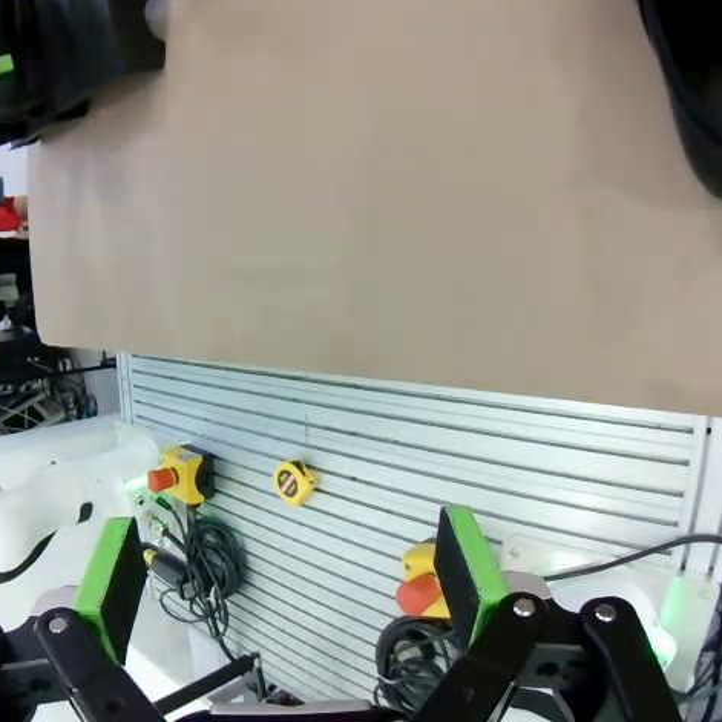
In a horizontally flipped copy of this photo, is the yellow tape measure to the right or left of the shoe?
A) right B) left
A)
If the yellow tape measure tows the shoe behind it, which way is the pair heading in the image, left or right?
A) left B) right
A)
